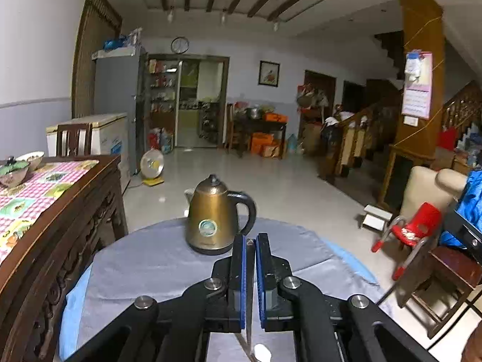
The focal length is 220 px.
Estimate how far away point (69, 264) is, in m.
0.422
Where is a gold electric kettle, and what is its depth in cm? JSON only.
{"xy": [211, 230], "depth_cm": 62.2}
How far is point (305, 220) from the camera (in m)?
2.101
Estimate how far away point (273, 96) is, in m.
4.633
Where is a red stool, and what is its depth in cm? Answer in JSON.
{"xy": [412, 234], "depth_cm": 134.9}
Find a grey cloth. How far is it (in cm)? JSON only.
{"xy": [153, 262], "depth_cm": 57.9}
